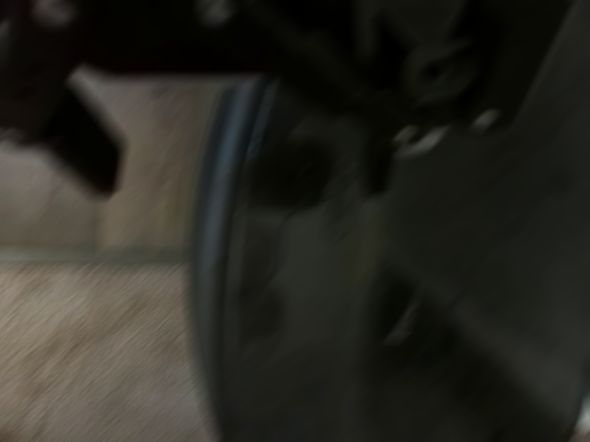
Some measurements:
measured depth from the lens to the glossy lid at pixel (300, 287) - 24 cm
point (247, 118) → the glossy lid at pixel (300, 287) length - 9 cm
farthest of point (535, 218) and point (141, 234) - Point (141, 234)
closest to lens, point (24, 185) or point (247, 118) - Point (247, 118)
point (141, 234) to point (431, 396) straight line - 64 cm
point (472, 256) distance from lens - 26 cm
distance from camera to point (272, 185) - 23 cm
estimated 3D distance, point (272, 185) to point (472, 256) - 13 cm
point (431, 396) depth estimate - 27 cm
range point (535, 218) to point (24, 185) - 75 cm
